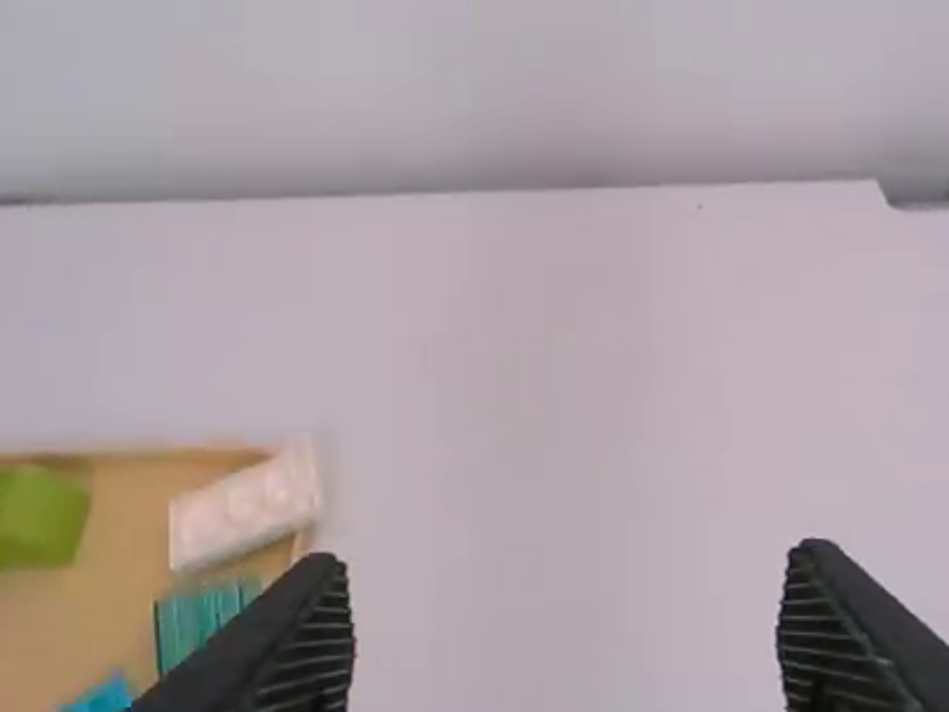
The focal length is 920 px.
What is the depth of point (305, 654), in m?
0.078
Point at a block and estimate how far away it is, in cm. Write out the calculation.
Location: (31, 514)
Opposite edges: (26, 464), (26, 565)
Size in the image = 565 − 464 = 101 px
Actual size ≈ 4.0 cm
Depth = focal length × actual size ÷ size in the image = 920 × 4.0 ÷ 101 = 36.4 cm
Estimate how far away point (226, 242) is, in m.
0.521
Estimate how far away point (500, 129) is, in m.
0.552
